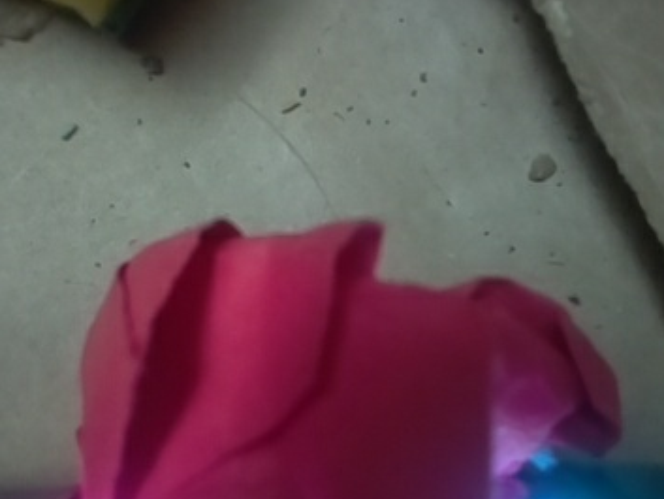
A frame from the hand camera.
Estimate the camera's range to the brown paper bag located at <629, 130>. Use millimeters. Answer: 75 mm
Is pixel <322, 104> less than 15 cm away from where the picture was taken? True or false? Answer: True
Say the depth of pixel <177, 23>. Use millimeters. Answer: 72 mm
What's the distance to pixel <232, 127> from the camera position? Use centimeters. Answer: 7.2 cm
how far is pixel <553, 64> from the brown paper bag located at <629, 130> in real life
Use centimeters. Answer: 1.2 cm
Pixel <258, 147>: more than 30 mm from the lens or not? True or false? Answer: True
